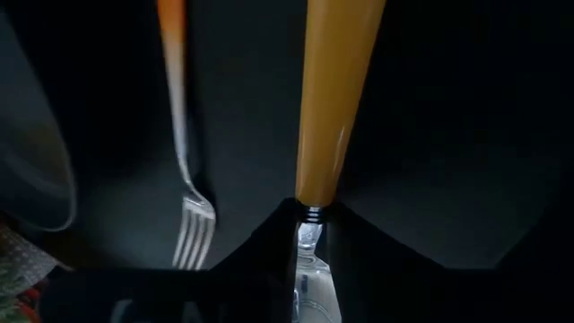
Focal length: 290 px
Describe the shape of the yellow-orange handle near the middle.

It is long and smooth, tapering towards the metal end.

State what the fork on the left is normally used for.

It is normally used for picking up food and eating it.

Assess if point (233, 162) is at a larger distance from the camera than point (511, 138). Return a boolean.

true

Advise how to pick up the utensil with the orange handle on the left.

Grip it by the orange handle and keep clear of the pointed tines.

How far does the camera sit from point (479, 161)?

approx. 3.6 in

